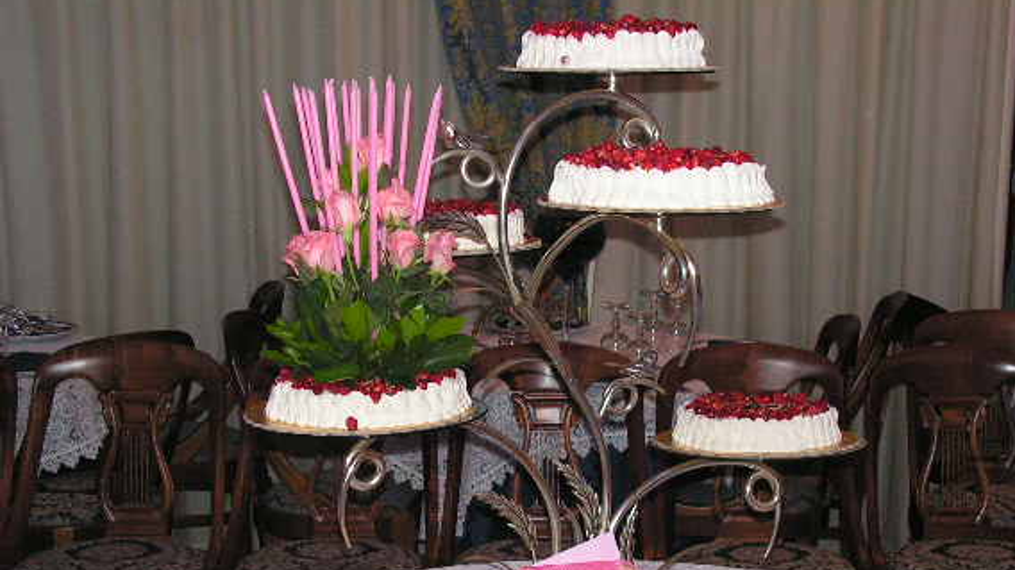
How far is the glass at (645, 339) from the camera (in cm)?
439.2
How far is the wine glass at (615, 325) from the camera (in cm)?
475.1
